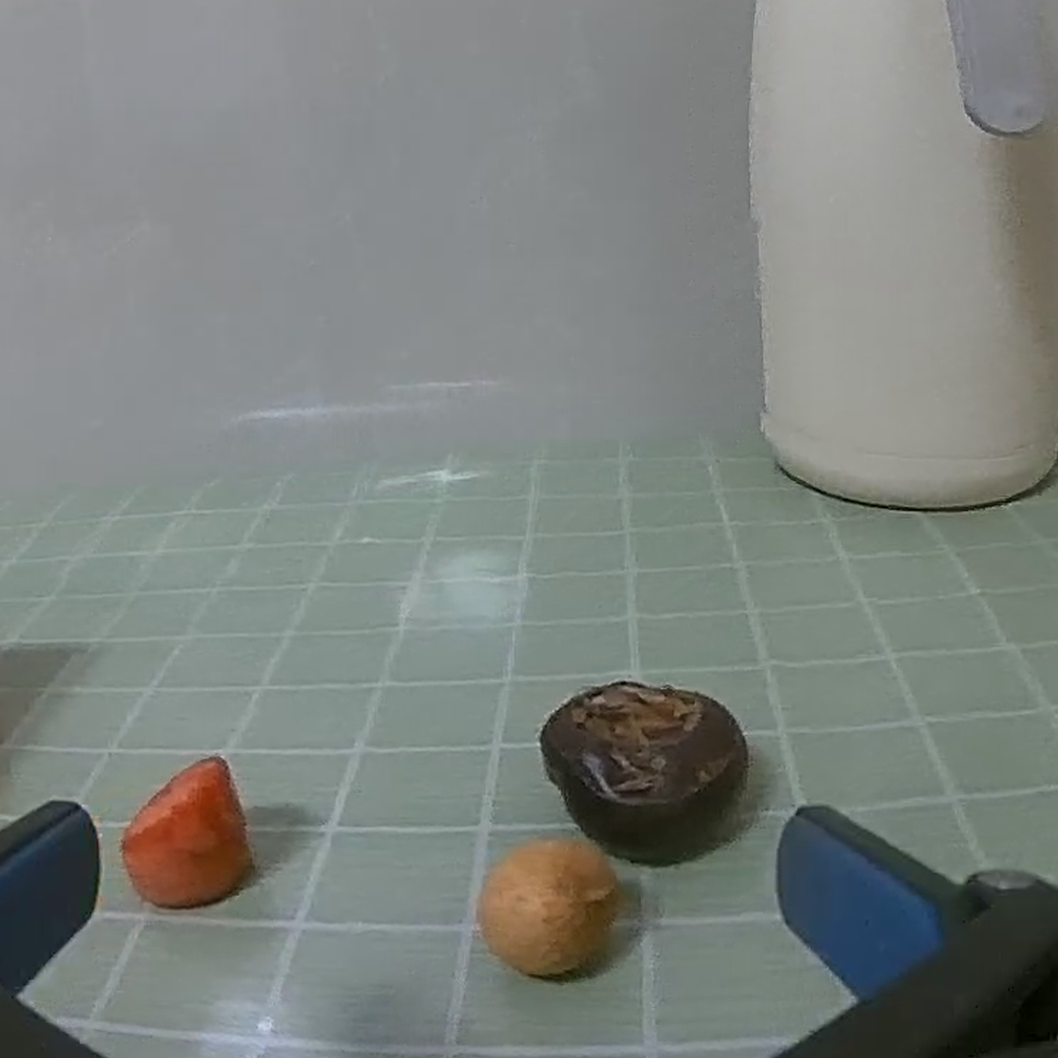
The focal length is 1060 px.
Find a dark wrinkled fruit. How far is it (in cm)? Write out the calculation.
Pixel: (645, 763)
Opposite edges: (540, 742), (734, 793)
Apparent size = sqrt((734 - 540)**2 + (793 - 742)**2) = 201 px
Physical size ~ 4.5 cm
Depth = focal length * physical size / apparent size = 1060 * 4.5 / 201 = 23.7 cm
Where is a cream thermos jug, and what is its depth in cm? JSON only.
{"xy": [906, 127], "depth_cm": 31.2}
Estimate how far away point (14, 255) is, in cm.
52.9
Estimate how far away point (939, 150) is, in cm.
31.0
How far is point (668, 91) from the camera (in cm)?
44.6
